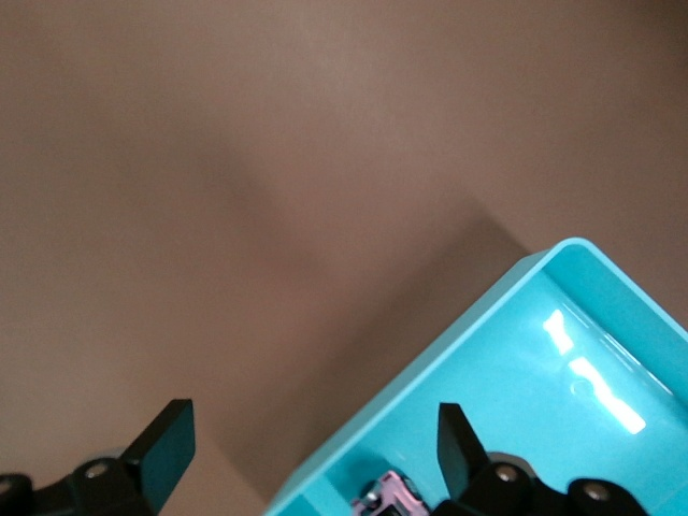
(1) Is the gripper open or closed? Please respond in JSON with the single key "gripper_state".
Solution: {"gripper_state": "open"}
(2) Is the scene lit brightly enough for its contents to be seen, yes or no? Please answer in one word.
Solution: Yes
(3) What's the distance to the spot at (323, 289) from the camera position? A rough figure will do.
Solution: 38 cm
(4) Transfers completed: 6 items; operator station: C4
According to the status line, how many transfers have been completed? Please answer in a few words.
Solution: 6 items
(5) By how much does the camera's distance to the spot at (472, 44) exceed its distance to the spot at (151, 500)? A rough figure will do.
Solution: 24 cm
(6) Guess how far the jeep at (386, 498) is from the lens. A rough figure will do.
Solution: 33 cm
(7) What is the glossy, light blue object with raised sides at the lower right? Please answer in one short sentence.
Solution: It is a plastic bin.
